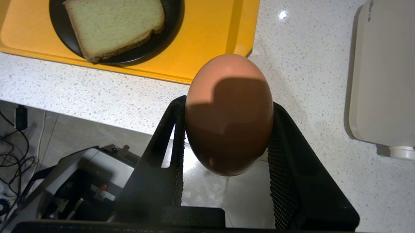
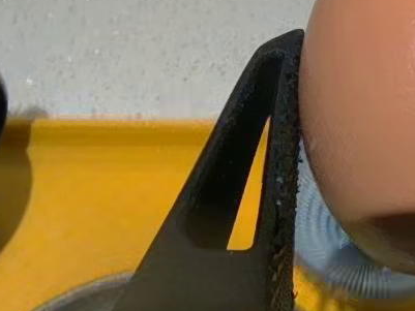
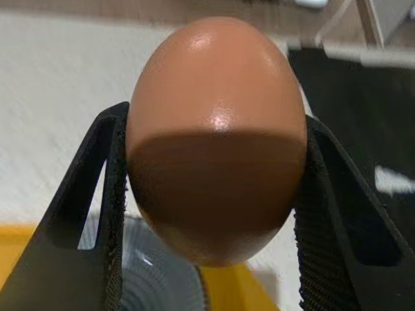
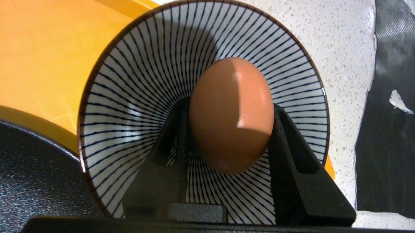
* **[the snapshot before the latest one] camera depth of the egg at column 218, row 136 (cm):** 9.0
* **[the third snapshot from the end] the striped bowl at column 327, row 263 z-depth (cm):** 31.0
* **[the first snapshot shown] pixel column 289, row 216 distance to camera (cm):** 7.5
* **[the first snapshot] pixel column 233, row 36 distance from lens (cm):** 33.8
